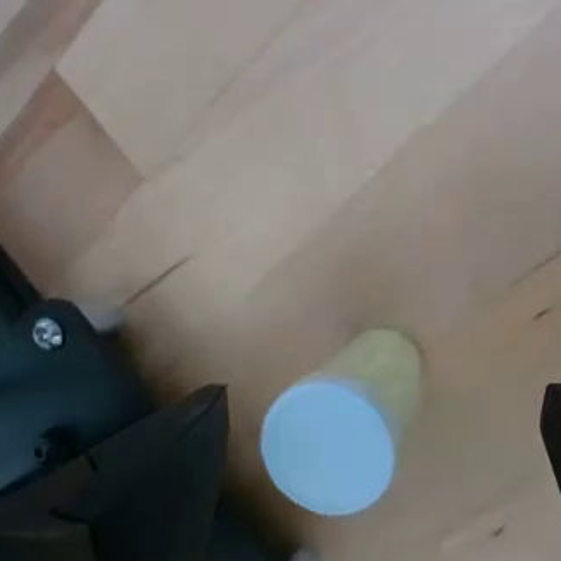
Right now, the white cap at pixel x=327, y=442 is 1.2 cm from the gripper tips.
